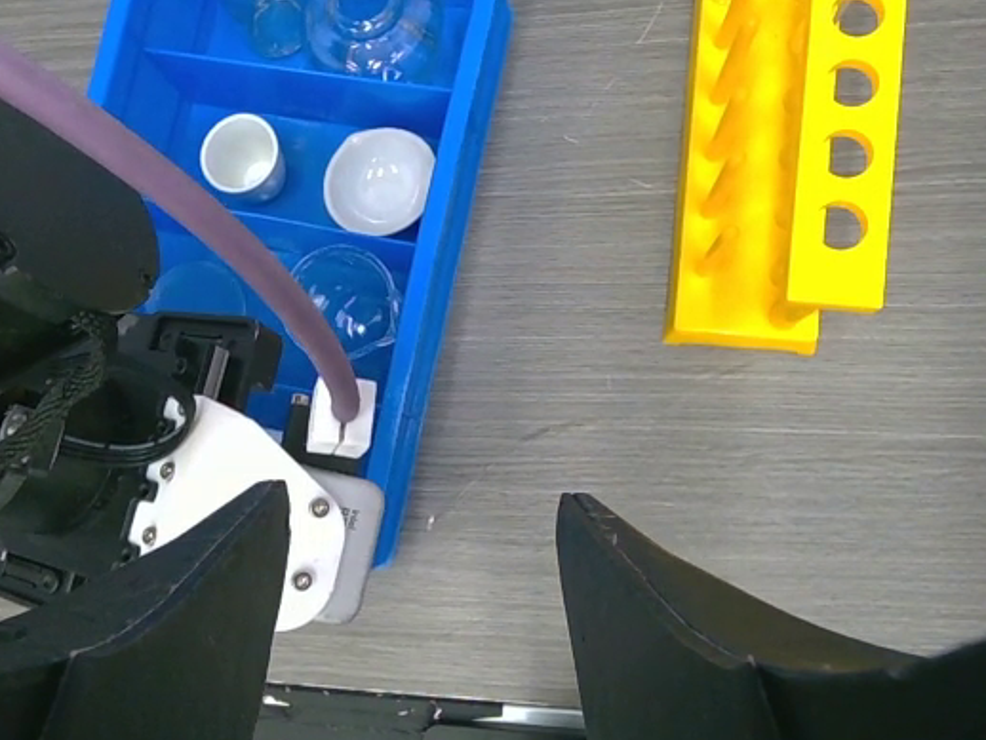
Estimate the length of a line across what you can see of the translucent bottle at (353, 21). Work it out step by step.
Physical size ~ 7.1 cm
Edges: (307, 21), (440, 21)
Size in pixels = 440 - 307 = 133 px
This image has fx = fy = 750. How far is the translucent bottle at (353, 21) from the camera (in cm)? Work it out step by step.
Depth = focal length * physical size / size in pixels = 750 * 7.1 / 133 = 40.0 cm
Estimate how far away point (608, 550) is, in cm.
10.6
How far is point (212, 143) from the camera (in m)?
0.413
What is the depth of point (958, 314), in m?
0.390
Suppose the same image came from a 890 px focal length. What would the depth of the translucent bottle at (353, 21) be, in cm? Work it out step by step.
Depth = focal length * physical size / size in pixels = 890 * 7.1 / 133 = 47.5 cm
